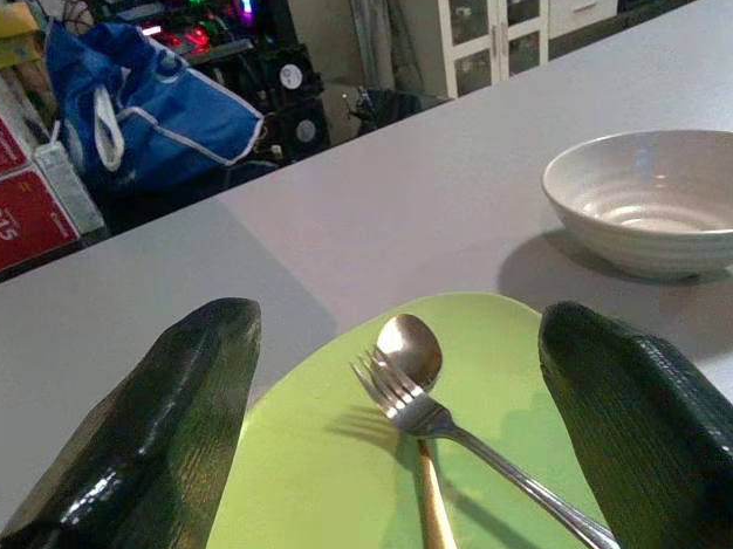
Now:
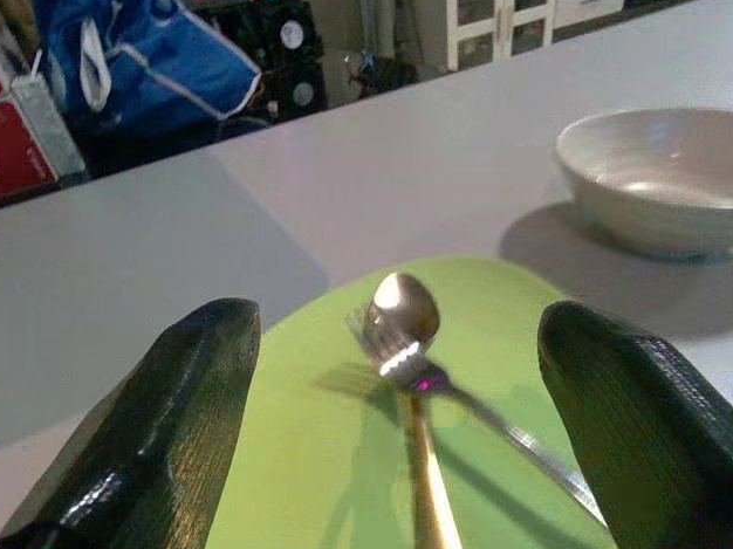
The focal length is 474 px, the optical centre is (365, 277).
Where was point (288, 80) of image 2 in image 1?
[291, 118]
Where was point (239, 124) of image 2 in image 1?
[246, 167]
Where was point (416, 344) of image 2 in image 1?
[420, 385]
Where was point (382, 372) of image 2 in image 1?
[389, 415]
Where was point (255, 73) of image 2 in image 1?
[258, 118]
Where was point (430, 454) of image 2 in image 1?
[436, 495]
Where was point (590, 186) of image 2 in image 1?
[577, 219]
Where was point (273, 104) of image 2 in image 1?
[276, 147]
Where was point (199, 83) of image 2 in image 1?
[205, 134]
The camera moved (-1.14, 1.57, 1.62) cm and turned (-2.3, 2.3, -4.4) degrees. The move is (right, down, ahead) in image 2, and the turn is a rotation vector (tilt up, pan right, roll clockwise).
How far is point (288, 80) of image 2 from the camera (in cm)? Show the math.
In image 1: (291, 118)
Lens distortion: small
Corrected for the turn = (291, 118) rotated by (2.3, -2.3, 4.4) degrees = (284, 89)
Disparity in y = 89 − 80 = 9 px, too small to triangulate
Estimated depth ≈ 96.7 cm
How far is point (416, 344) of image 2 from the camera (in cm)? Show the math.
In image 1: (420, 385)
Lens distortion: small
Corrected for the turn = (420, 385) rotated by (2.3, -2.3, 4.4) degrees = (393, 368)
Disparity in y = 368 − 344 = 24 px
Pixels from centre = 368 − 277 = 91 px
Depth = (focal length × move down − pixels from centre × move ahead) / disparity = (474 × 1.57 − 91 × 1.62) / 24 = (744.18 − 147.42) / 24 = 596.76 / 24 = 24.9 cm
